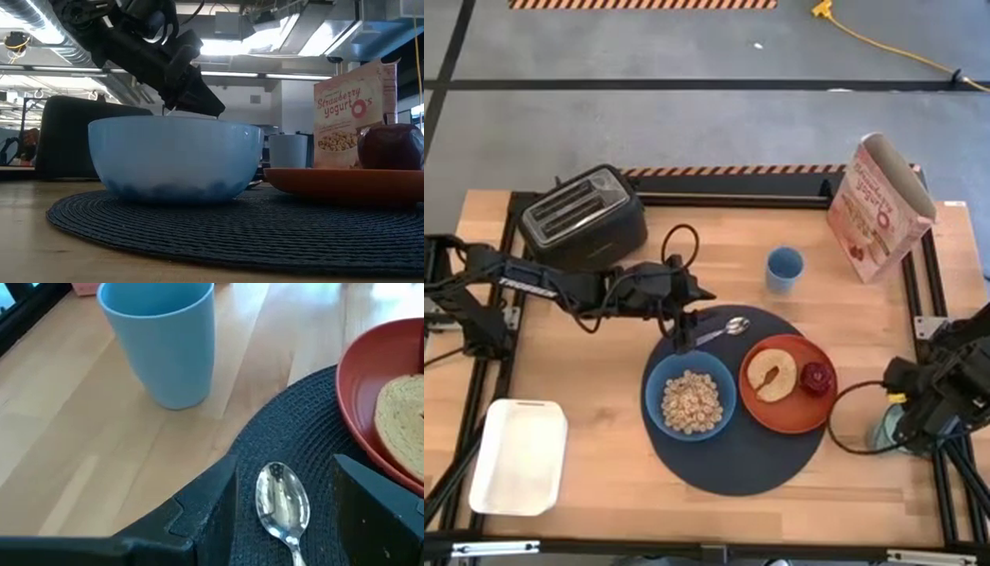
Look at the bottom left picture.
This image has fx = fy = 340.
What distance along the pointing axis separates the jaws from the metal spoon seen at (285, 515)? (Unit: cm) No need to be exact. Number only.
8
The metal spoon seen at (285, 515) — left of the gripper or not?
nope
